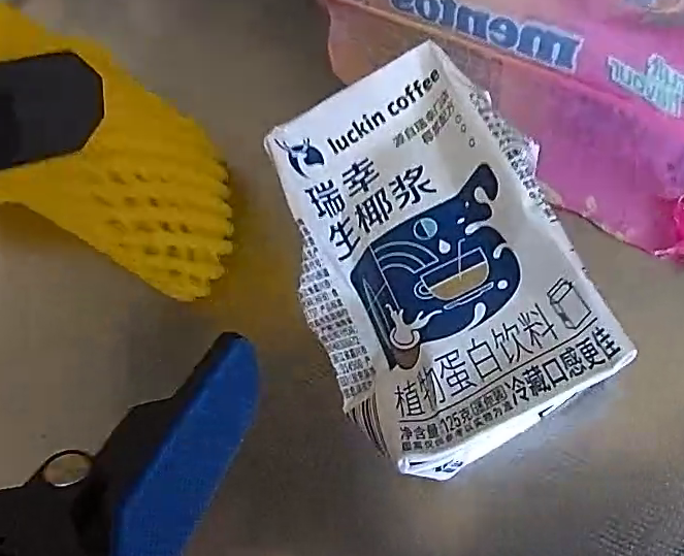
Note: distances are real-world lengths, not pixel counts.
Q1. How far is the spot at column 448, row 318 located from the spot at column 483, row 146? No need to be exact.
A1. 3 cm

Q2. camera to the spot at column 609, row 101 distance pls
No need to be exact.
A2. 13 cm

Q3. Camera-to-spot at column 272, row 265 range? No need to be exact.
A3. 17 cm

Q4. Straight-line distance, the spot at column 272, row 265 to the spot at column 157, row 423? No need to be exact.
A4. 8 cm

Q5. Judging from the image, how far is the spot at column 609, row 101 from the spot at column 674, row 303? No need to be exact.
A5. 5 cm

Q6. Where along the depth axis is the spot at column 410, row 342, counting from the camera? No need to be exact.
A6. 12 cm

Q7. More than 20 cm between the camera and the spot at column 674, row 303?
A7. No

